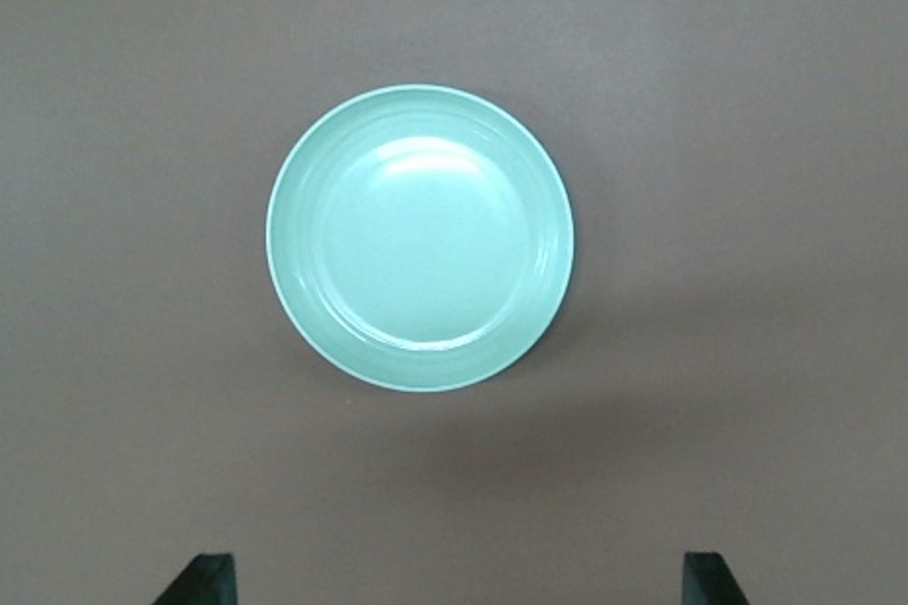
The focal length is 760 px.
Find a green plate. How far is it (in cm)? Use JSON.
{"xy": [421, 216], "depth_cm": 50.2}
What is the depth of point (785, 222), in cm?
50.3
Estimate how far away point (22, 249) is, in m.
0.52
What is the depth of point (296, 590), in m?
0.55
